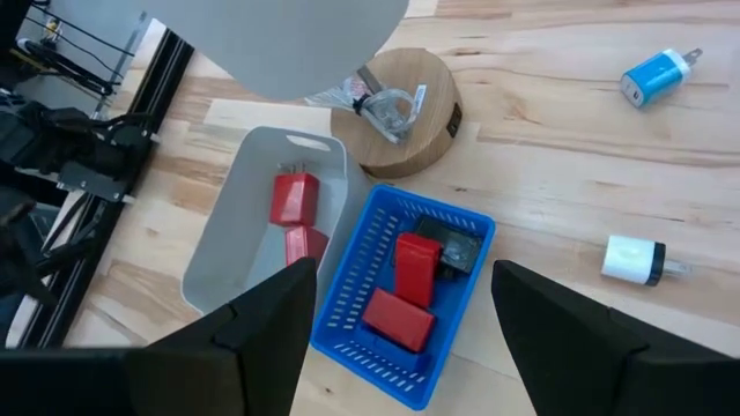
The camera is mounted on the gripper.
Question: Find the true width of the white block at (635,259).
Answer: 3.1 centimeters.

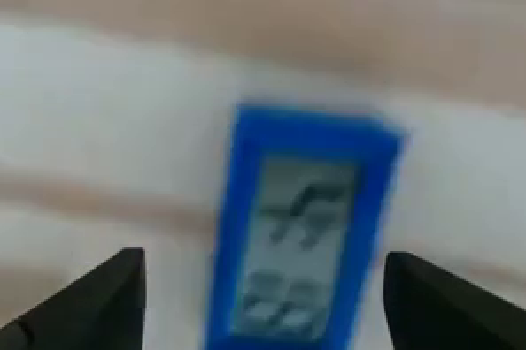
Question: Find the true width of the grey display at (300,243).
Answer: 2.1 centimeters.

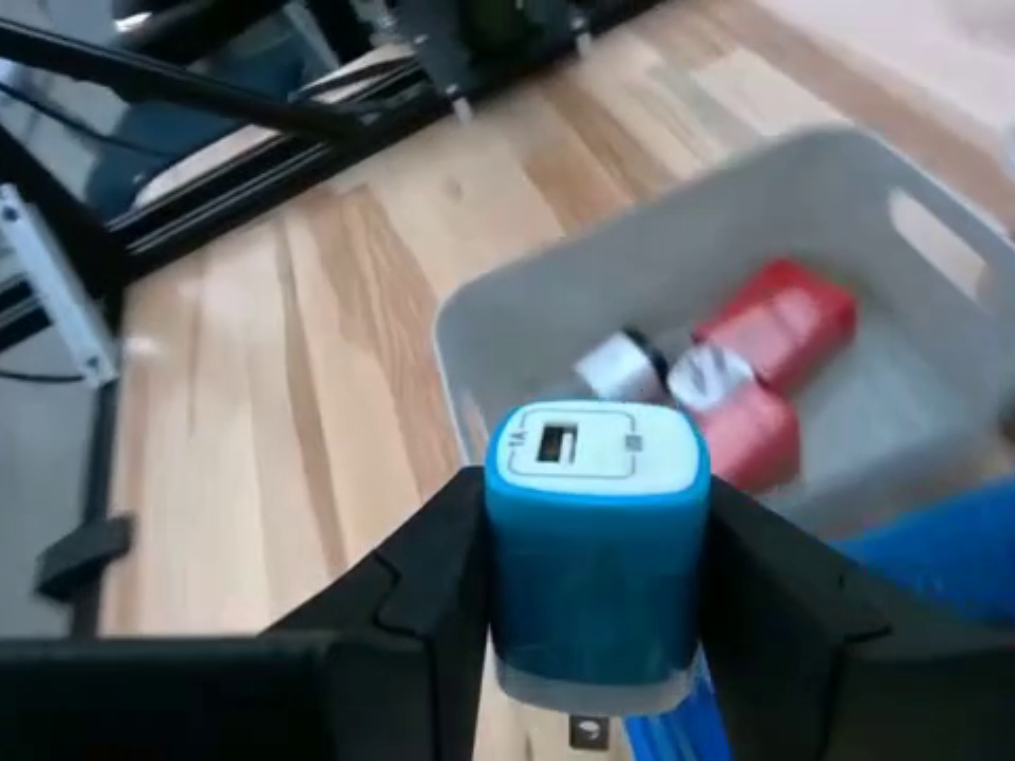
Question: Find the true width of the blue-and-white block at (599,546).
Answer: 2.6 centimeters.

